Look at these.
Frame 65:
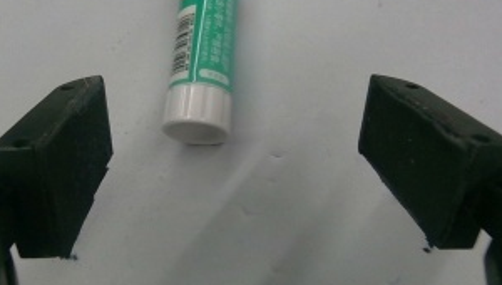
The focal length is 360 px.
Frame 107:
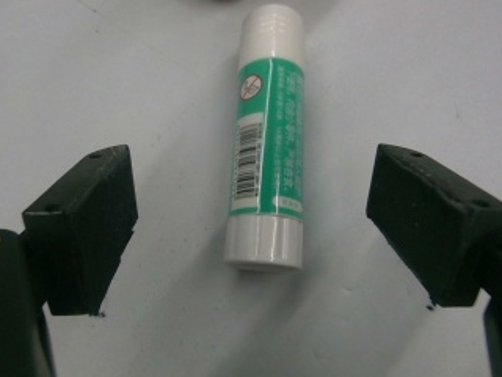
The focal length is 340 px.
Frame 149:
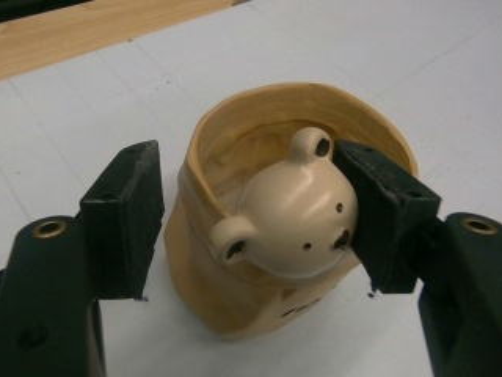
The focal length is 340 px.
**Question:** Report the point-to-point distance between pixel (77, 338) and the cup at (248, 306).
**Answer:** 7.7 cm

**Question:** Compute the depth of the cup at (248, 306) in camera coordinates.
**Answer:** 11.9 cm

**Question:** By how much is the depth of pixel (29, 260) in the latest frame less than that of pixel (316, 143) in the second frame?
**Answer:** 7.2 cm

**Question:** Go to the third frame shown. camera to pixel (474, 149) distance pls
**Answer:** 24.7 cm

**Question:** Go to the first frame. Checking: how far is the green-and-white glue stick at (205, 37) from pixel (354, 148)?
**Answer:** 6.8 cm

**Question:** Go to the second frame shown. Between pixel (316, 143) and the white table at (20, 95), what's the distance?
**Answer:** 14.2 cm

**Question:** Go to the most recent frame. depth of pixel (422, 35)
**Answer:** 33.1 cm

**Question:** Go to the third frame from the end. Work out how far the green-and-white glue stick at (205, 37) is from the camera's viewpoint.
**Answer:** 13.3 cm

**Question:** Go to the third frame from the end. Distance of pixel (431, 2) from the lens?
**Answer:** 15.2 cm

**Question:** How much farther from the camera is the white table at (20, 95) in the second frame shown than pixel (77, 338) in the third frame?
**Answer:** 11.1 cm

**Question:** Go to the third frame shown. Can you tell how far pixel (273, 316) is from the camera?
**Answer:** 12.4 cm

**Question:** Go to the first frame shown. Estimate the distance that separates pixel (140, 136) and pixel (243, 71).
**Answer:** 5.2 cm

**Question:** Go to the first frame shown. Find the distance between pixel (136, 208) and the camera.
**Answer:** 14.0 cm

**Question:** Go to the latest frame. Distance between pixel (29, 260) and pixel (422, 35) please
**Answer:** 37.2 cm

